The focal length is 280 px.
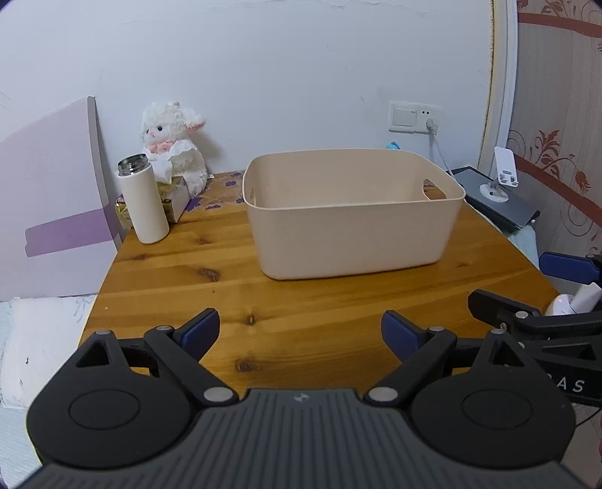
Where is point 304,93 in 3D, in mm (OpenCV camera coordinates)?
(7, -383, 641)

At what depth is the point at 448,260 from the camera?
408mm

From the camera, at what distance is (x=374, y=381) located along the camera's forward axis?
0.843 ft

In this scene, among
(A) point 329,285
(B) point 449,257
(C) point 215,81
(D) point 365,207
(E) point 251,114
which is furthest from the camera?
(E) point 251,114

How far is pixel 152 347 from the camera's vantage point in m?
0.078

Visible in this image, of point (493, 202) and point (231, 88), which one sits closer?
point (231, 88)

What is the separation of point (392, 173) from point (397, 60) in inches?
15.72

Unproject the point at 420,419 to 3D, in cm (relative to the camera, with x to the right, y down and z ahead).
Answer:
(2.6, 3.8, 4.8)

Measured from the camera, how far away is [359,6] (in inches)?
20.13

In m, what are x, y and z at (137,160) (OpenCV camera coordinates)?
(-0.274, -0.140, 0.395)

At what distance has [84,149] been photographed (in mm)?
515

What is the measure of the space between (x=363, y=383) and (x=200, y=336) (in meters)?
0.202

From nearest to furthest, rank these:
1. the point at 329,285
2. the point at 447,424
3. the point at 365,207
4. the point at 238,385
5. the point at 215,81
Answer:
the point at 447,424
the point at 238,385
the point at 365,207
the point at 329,285
the point at 215,81

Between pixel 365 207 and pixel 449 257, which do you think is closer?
pixel 365 207

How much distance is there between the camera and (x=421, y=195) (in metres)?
0.461

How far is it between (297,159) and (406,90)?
1.535ft

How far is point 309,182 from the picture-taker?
49.3cm

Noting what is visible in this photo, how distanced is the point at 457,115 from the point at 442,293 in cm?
69.4

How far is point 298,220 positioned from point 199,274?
0.607 ft

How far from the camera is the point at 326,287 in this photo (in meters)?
0.371

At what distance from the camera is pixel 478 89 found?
2.257 feet

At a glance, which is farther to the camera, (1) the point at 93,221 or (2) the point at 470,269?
(1) the point at 93,221

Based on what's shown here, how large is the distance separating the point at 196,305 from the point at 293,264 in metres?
0.140
